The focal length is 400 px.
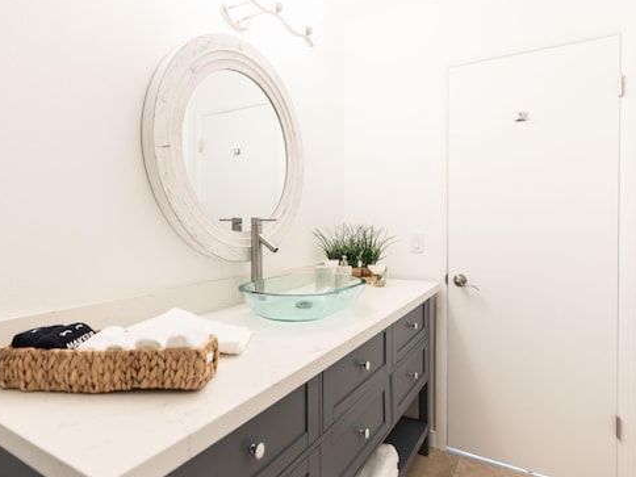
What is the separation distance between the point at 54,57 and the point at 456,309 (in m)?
1.94

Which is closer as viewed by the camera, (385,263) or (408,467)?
(408,467)

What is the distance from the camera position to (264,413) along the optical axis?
2.76 ft

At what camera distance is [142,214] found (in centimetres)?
120

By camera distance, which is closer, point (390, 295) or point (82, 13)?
point (82, 13)

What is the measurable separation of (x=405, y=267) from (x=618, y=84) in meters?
1.22

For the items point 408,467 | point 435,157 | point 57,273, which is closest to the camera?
point 57,273

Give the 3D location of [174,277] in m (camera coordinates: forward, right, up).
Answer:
(1.31, -0.48, -0.13)

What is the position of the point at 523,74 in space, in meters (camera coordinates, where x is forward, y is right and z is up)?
(1.88, 0.95, 0.77)

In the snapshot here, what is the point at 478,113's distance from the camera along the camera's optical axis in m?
1.97

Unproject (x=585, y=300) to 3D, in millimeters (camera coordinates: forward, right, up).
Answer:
(1789, 1165, -268)

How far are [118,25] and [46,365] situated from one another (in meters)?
0.94

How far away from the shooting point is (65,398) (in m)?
0.73

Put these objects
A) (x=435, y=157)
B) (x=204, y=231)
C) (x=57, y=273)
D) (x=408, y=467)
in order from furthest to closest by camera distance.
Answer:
(x=435, y=157), (x=408, y=467), (x=204, y=231), (x=57, y=273)

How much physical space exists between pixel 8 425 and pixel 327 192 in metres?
1.76

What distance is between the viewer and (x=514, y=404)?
6.38 ft

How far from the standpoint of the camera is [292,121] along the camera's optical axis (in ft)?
5.96

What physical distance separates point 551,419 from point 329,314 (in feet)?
4.20

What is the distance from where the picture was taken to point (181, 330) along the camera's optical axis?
0.83 meters

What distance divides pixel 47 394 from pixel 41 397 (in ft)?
0.04

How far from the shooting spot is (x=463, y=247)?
6.67ft

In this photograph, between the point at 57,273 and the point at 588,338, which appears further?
the point at 588,338

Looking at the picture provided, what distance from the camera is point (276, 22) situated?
1758 mm
